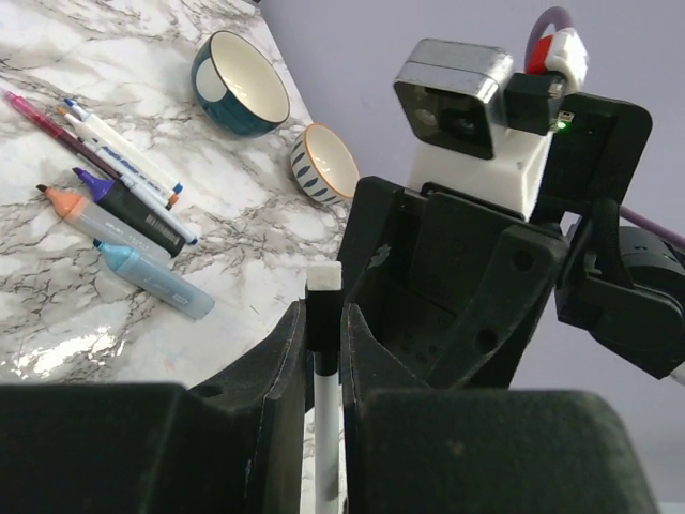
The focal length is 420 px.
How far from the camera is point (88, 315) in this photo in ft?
0.955

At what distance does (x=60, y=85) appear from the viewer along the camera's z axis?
34.3 centimetres

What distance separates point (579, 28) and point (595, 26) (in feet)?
0.058

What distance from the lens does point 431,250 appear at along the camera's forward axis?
0.616 feet

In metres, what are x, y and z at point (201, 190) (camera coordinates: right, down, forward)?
(-0.145, -0.073, 0.424)

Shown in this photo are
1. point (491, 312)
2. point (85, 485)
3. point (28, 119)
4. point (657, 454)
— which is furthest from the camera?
point (657, 454)

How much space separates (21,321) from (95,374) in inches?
2.18

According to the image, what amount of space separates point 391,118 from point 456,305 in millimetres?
540

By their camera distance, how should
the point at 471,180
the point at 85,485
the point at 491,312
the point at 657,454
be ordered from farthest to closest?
the point at 657,454, the point at 471,180, the point at 491,312, the point at 85,485

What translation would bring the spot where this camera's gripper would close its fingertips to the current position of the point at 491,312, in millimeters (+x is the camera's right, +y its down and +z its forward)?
(61, 0, 7)

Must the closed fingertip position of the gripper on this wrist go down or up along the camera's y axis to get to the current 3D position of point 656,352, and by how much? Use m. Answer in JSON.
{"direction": "down", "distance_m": 0.028}

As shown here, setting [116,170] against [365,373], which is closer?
[365,373]

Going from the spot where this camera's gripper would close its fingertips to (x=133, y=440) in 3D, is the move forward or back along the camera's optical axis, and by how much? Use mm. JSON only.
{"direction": "back", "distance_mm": 117}

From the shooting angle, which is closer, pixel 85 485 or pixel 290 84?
pixel 85 485

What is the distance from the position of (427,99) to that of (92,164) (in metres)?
0.295

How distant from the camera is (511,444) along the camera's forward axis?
3.1cm

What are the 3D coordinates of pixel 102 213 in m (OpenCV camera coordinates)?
(-0.184, -0.037, 0.314)

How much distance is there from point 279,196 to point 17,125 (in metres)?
0.273

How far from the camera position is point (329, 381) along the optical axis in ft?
0.482

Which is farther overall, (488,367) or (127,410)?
(488,367)

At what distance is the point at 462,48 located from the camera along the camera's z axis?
15.3 cm

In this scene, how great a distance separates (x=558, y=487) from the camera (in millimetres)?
29

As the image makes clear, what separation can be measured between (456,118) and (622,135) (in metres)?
0.105

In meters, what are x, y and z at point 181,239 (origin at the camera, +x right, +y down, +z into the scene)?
(-0.144, -0.020, 0.367)

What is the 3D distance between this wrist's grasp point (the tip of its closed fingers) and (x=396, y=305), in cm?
6.7

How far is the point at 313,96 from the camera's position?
72.2 centimetres

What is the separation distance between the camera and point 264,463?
6.4cm
